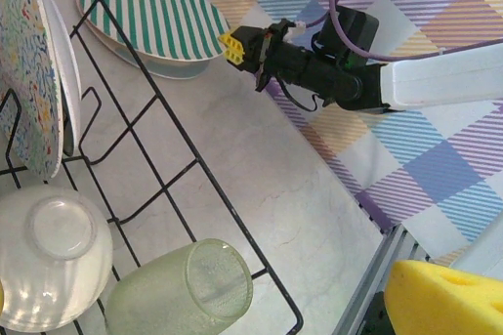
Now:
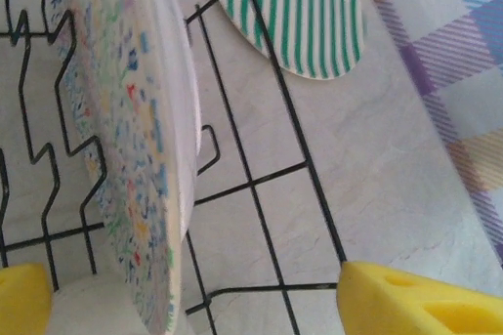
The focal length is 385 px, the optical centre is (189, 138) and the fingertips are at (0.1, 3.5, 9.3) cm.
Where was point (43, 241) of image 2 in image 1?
out of view
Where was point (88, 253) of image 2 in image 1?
[16, 182]
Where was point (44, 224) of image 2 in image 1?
out of view
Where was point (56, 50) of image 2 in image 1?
out of view
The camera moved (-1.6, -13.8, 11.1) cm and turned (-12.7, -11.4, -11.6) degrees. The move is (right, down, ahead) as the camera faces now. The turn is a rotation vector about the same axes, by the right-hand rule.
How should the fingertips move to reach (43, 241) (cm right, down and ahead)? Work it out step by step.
Same point in image 1: out of view, so can't triangulate
Depth by eye ~ 25.1 cm
Right of the camera = (x - centre x) * depth / focal length = (43 - 189) * 25.1 / 385 = -9.5 cm
Down from the camera = (y - centre y) * depth / focal length = (241 - 138) * 25.1 / 385 = 6.7 cm
Offset = (right, down, depth) - fingertips = (-9.5, 6.7, 25.1) - (0.1, 3.5, 9.3) = (-9.6, 3.2, 15.8) cm
If I closed now, would that point be between the fingertips? no
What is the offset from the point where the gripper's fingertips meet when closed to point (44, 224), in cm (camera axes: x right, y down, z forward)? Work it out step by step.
Same point in image 1: out of view, so can't triangulate
Depth by eye ~ 25.3 cm
Right of the camera = (x - centre x) * depth / focal length = (44 - 189) * 25.3 / 385 = -9.5 cm
Down from the camera = (y - centre y) * depth / focal length = (224 - 138) * 25.3 / 385 = 5.7 cm
Offset = (right, down, depth) - fingertips = (-9.5, 5.7, 25.3) - (0.1, 3.5, 9.3) = (-9.6, 2.2, 16.0) cm
If I closed now, would that point be between the fingertips? no
